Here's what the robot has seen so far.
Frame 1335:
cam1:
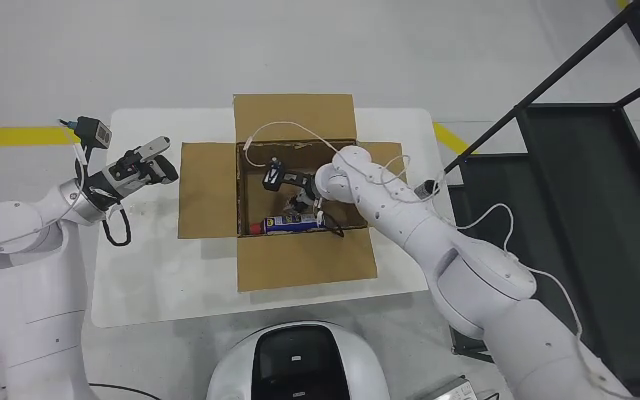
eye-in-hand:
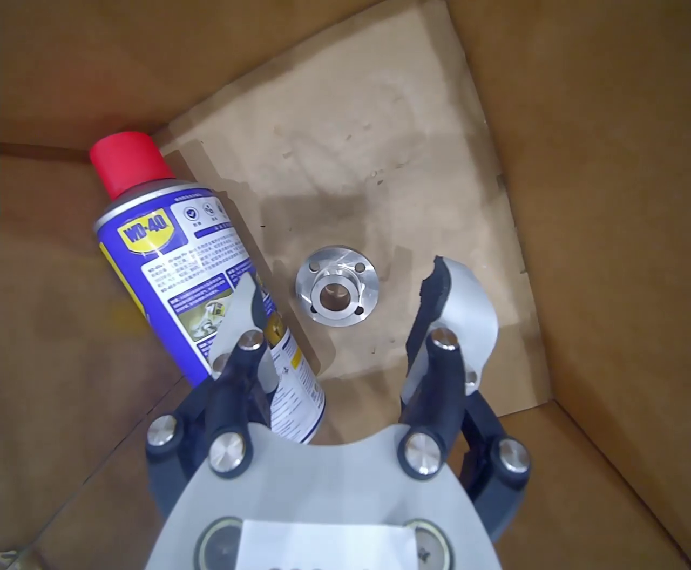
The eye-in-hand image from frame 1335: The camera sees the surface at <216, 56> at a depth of 117 millimetres.
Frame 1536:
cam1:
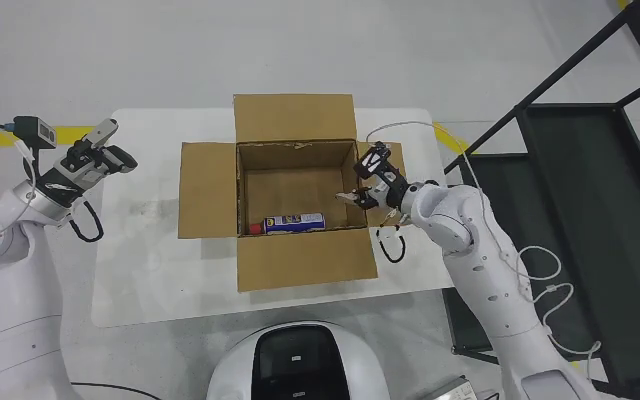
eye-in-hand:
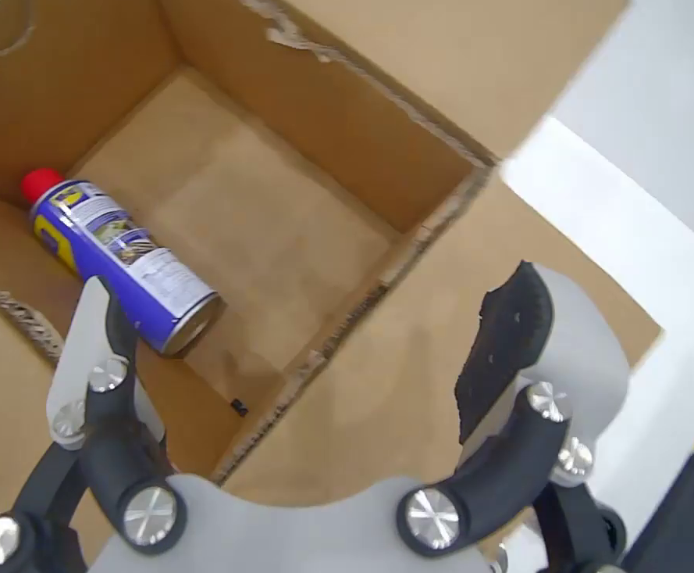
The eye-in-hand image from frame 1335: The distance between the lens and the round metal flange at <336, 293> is 169 millimetres.
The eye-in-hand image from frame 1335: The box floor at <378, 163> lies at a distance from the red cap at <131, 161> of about 130 millimetres.
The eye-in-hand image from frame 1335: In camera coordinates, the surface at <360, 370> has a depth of 196 millimetres.
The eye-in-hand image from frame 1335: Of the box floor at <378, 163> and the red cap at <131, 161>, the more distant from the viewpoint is the box floor.
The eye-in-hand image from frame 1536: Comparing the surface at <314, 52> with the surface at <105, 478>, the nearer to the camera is the surface at <105, 478>.
